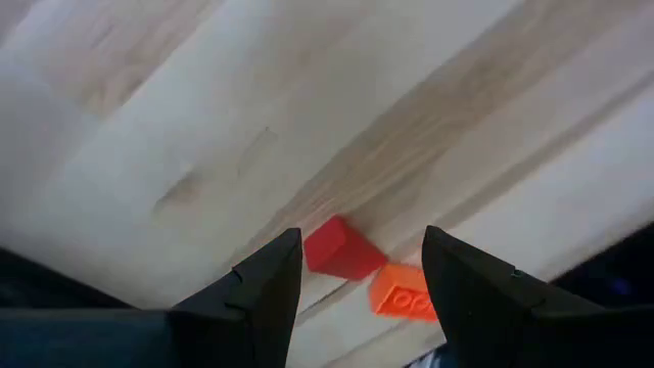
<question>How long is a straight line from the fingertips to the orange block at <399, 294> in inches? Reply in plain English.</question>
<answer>Estimated at 6.1 inches.</answer>
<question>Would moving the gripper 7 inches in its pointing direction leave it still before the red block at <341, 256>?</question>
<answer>No</answer>
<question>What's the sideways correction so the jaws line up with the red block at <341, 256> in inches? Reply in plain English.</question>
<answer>It's 0.1 inches to the left.</answer>
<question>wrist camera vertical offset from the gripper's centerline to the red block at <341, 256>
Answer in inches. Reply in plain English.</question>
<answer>You need 2.4 inches down.</answer>
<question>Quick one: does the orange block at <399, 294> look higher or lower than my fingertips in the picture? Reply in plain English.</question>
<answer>The orange block at <399, 294> is lower in the picture.</answer>
